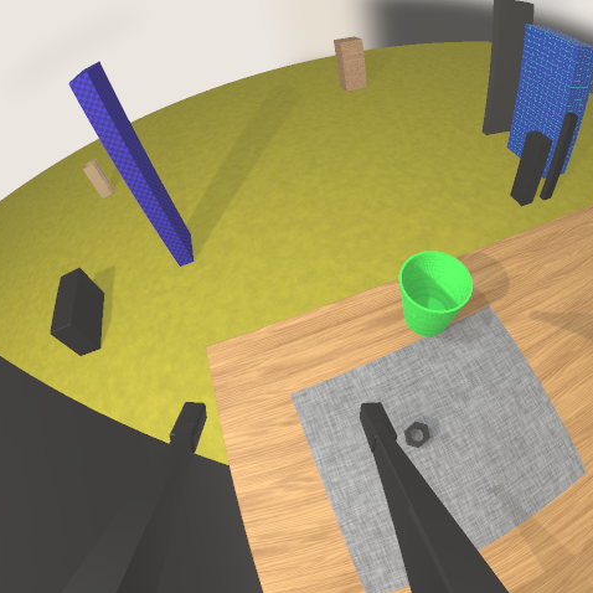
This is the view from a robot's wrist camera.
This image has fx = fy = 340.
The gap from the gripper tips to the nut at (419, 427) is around 26.5 centimeters.
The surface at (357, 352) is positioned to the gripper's right.
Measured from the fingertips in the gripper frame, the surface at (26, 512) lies 34.5 centimeters left, 27.0 centimeters down and 9.3 centimeters forward.
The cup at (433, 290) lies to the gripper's right.
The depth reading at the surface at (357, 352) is 41.2 centimeters.
